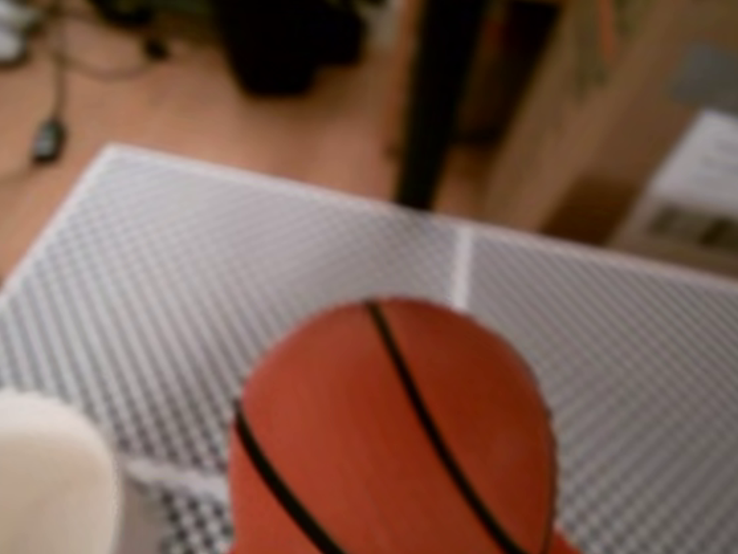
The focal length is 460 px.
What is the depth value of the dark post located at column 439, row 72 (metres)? 0.263
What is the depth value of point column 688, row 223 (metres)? 0.482
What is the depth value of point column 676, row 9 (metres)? 0.352
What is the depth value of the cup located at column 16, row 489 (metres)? 0.201
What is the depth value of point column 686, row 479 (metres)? 0.265
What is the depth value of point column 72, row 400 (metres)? 0.254
